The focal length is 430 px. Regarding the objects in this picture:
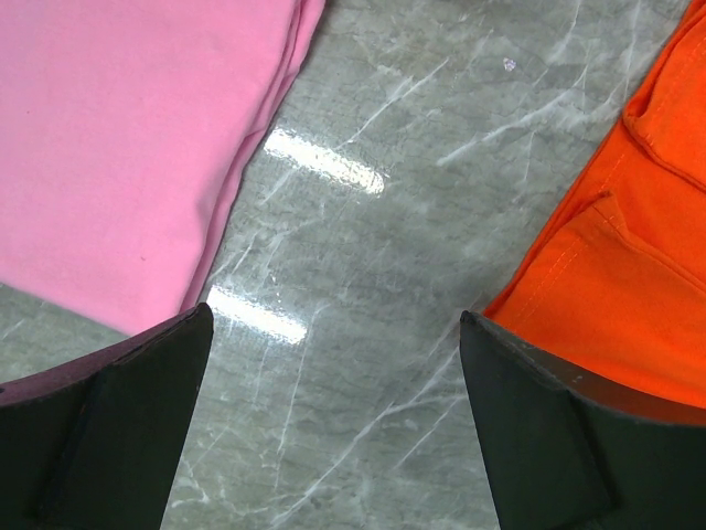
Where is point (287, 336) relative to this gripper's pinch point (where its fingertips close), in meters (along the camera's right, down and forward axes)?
(-0.032, 0.023, 0.109)

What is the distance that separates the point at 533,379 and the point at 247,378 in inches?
8.07

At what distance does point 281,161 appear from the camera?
247 mm

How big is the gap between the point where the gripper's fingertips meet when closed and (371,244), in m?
0.108

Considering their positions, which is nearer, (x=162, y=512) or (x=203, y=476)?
(x=162, y=512)

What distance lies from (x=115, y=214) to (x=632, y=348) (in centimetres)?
30.0

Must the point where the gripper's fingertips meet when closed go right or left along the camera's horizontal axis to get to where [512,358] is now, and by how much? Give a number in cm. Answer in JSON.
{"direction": "right", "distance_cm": 4.4}

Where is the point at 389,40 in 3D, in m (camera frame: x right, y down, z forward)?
(0.021, -0.126, 0.238)

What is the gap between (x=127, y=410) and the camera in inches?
3.74

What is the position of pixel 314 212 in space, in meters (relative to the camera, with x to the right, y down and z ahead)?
(-0.021, -0.032, 0.250)

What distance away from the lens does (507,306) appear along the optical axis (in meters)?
0.249

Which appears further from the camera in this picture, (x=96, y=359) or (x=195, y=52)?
(x=195, y=52)

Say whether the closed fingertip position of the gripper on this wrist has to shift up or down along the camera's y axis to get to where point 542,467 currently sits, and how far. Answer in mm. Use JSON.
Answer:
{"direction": "down", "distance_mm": 22}

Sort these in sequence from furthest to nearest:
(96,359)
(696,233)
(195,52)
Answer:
(696,233)
(195,52)
(96,359)

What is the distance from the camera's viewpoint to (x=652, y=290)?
0.806 feet

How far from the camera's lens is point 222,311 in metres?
0.258

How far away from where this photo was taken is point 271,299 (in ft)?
0.840

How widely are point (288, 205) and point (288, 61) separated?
0.076 meters

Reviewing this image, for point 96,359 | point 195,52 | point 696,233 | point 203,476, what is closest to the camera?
point 96,359

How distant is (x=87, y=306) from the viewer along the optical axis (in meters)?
0.231

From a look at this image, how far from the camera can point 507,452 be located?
0.338 ft

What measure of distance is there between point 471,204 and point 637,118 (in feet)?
0.323

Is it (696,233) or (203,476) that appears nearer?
(696,233)

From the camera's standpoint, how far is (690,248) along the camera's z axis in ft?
0.795

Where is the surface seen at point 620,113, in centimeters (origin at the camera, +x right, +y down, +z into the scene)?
(15.0, -8.6, 23.9)

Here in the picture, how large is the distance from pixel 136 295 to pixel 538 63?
0.835 feet
